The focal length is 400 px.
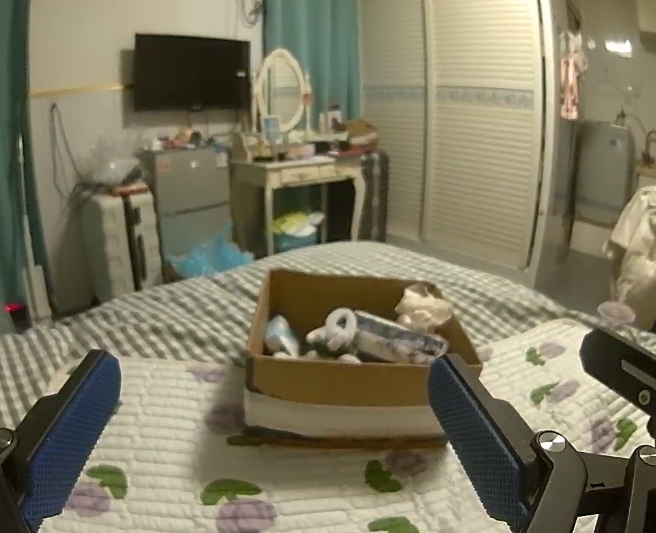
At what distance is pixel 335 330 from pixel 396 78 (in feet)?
8.684

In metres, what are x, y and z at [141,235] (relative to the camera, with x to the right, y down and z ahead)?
(-0.827, -0.132, 1.658)

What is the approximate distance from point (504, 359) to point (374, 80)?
2684mm

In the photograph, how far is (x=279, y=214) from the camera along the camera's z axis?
7.925ft

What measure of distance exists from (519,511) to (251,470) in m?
0.321

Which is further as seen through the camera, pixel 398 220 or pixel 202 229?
pixel 398 220

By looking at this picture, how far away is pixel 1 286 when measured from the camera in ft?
5.235

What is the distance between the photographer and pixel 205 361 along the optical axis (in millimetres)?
461

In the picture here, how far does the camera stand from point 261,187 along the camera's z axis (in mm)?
2150

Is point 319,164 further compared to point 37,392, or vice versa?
point 319,164

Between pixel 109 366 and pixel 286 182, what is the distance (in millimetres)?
2106

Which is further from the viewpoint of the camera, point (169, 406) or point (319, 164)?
point (319, 164)

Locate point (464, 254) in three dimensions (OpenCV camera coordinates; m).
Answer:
(0.913, -0.070, 2.587)

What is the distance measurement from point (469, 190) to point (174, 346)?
2.327 meters

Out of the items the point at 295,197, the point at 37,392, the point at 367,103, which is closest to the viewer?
the point at 37,392

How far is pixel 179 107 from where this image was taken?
77.05 inches

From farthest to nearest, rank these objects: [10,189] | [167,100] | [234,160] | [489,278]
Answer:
1. [234,160]
2. [167,100]
3. [10,189]
4. [489,278]

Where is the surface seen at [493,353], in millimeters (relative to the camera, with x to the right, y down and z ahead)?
(240, 126, 539)

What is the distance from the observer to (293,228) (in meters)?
2.325

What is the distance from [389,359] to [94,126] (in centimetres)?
195.7

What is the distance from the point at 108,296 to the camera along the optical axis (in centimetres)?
169.9

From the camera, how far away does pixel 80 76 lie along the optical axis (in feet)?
5.161

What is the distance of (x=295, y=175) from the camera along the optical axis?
2.170 m
